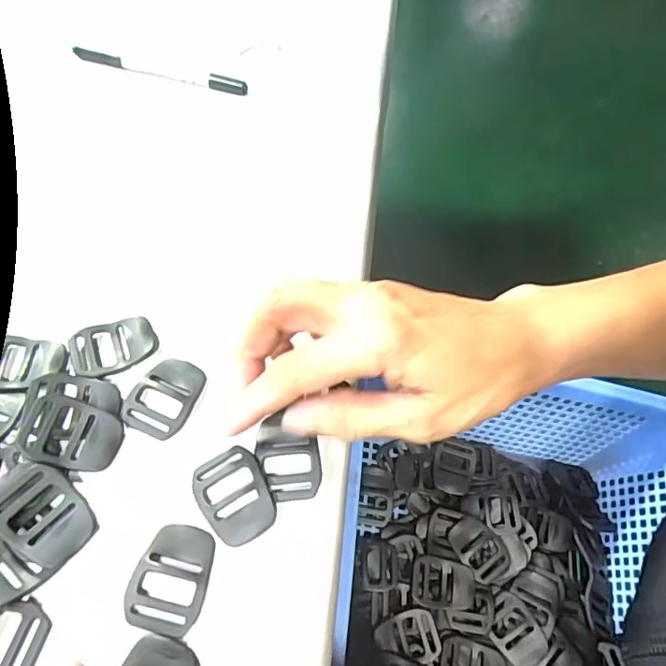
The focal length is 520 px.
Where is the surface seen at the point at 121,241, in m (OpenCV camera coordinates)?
(-0.569, -0.245, 1.401)

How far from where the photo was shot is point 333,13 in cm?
98.4

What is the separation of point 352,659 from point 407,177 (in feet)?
5.558

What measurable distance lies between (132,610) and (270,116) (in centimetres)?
121.5

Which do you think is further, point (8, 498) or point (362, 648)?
point (362, 648)

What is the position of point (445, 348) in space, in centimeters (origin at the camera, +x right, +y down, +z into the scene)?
(4.4, 0.6, 20.1)

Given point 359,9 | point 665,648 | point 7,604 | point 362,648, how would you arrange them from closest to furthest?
point 7,604 → point 665,648 → point 362,648 → point 359,9

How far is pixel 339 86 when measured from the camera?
115.3cm

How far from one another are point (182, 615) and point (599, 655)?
0.261 metres

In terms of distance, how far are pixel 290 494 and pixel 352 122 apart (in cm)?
124.6

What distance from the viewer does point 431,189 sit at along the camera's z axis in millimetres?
1871

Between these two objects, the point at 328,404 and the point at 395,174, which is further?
the point at 395,174

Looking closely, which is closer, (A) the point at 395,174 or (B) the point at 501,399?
(B) the point at 501,399

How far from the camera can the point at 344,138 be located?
1.396m

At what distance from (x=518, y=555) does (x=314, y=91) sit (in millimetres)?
1108

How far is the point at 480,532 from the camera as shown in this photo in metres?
0.339

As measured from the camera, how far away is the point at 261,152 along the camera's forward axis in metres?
1.388

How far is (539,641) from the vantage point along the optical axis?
31.1 cm

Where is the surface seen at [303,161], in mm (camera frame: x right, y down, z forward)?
(-80, -465, 1412)

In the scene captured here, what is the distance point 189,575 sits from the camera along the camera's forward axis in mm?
202

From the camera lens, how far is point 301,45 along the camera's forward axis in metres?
1.080

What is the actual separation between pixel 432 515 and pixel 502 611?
2.68 inches

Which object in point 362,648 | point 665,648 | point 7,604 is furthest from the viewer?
point 362,648
